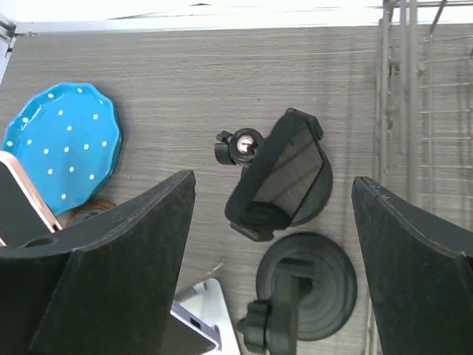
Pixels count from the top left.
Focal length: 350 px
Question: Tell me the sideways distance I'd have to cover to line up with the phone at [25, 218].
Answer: Left 25.2 centimetres.

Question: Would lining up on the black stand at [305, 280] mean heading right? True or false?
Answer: True.

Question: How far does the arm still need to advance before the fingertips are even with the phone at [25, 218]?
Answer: 7.9 centimetres.

